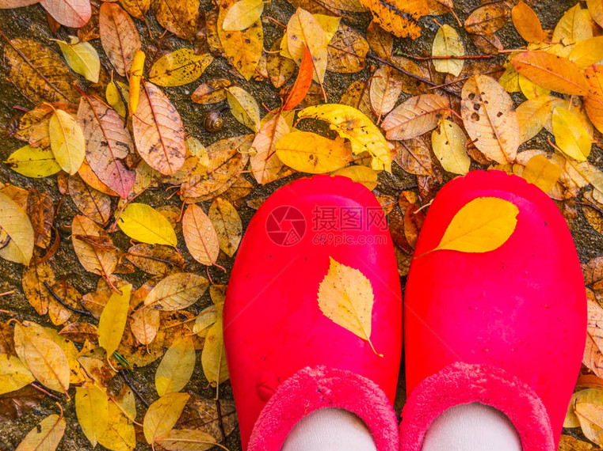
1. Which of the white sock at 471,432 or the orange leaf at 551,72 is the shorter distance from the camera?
white sock
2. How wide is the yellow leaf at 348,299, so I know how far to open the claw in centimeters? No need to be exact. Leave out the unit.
3
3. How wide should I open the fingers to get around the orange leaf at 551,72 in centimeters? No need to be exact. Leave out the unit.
2
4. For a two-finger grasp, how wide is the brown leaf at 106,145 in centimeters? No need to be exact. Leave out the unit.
3
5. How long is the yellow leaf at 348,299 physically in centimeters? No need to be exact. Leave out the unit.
7
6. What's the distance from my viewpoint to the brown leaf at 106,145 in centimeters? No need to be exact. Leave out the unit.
35
